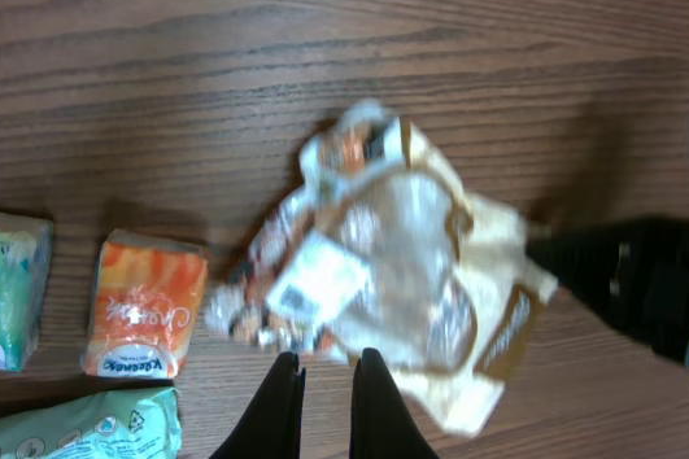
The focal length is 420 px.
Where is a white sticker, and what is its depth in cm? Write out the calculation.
Location: (318, 285)
Opposite edges: (296, 320), (343, 248)
Apparent span = sqrt((343 - 296)**2 + (320 - 248)**2) = 86 px
Physical span ~ 5.0 cm
Depth = focal length * physical span / apparent span = 420 * 5.0 / 86 = 24.4 cm
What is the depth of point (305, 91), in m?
0.233
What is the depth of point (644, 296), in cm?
21.2
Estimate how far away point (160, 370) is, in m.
0.226
